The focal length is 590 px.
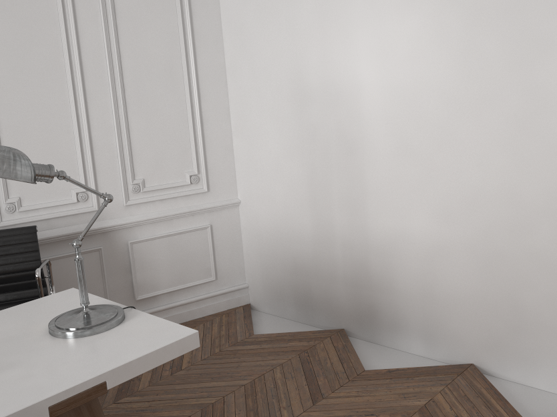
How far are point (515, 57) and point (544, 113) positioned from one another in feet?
1.00

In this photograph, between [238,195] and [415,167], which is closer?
[415,167]

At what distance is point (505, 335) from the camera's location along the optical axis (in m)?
3.07

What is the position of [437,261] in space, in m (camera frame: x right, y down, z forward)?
(0.88, 0.29, 3.26)

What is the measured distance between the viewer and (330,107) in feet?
11.7

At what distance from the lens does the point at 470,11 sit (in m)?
2.83

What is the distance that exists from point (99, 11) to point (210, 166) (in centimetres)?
125

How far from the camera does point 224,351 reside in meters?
3.70

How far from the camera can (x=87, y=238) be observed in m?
3.83

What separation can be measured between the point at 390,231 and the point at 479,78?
40.4 inches

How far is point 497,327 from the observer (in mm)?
3097

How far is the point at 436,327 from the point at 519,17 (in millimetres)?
1728

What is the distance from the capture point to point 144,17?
3.81 metres

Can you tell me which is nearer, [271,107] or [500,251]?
[500,251]

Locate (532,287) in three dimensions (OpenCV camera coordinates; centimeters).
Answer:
(126, 39, 292)

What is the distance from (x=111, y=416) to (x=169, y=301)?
118 cm

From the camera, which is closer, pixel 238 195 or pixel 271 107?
pixel 271 107

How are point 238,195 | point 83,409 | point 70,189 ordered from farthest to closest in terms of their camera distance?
point 238,195 > point 70,189 > point 83,409

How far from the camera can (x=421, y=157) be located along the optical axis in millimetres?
3196

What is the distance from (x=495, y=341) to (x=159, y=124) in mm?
2463

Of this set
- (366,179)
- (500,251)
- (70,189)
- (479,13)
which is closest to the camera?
(479,13)

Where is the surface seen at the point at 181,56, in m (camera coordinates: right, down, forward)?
(-0.66, -1.03, 3.97)

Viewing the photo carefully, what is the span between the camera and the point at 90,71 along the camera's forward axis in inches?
145
